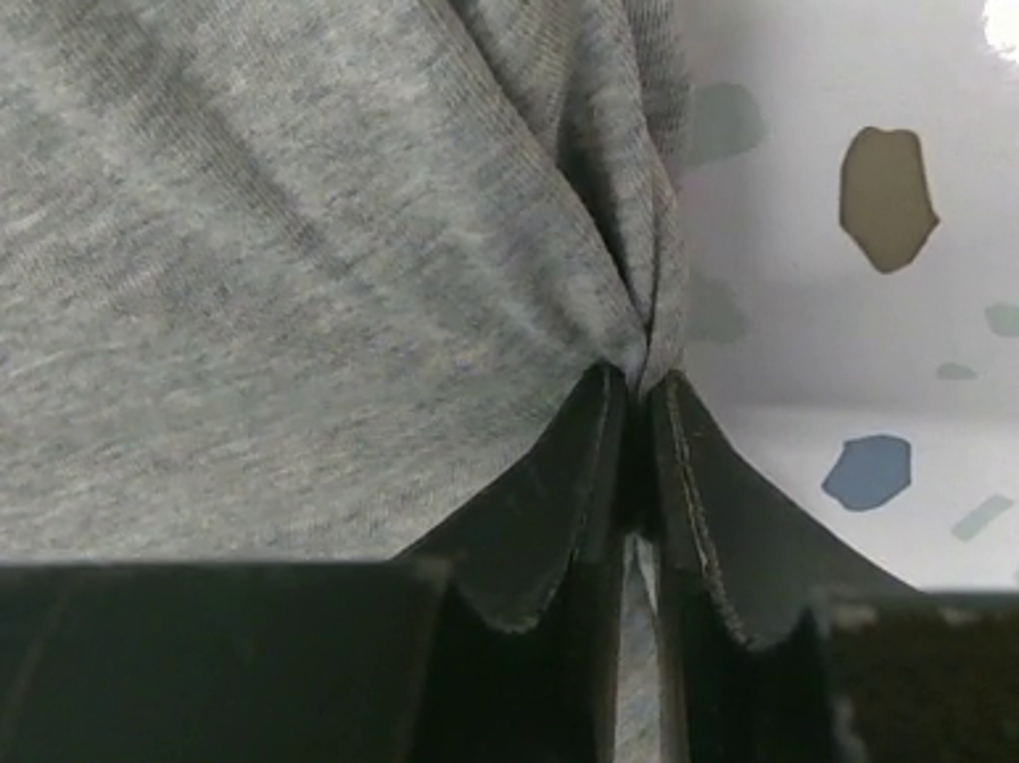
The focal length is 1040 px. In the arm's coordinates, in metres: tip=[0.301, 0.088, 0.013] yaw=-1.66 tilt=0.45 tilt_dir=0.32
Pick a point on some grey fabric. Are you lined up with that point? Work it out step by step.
Grey fabric: at (128, 96)
Going straight down, the gripper lands at: (636, 394)
Gap right in the image ≈ -0.067 m
Gap up in the image ≈ 0.042 m
Image right, in the arm's axes = (cos(yaw), sin(yaw)) = (cos(-1.66), sin(-1.66)) = (-0.089, -0.996)
Image up, in the arm's axes = (-sin(yaw), cos(yaw)) = (0.996, -0.089)
Move = gap right * image right + gap up * image up = -0.067 * (-0.089, -0.996) + 0.042 * (0.996, -0.089) = (0.048, 0.063) m
New position = tip + move = (0.301, 0.088) + (0.048, 0.063) = (0.349, 0.151) m
Distance to move = sqrt(0.048^2 + 0.063^2) = 0.079 m
Lined up (within 0.02 m)? 0.079 >= 0.02, so no
